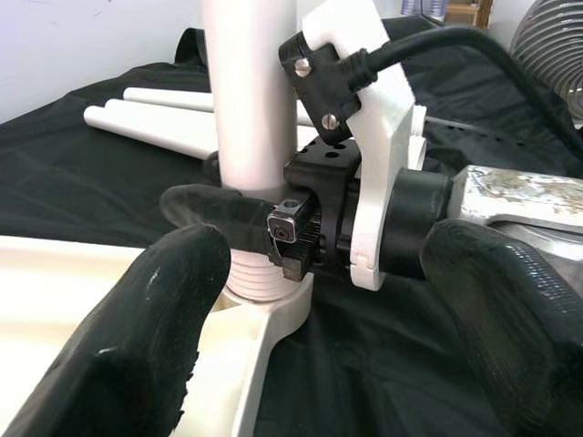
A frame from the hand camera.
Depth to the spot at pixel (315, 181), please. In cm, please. around 14.7 centimeters
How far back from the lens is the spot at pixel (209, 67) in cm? around 14.2 centimeters
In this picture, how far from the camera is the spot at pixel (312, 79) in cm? around 11.7 centimeters
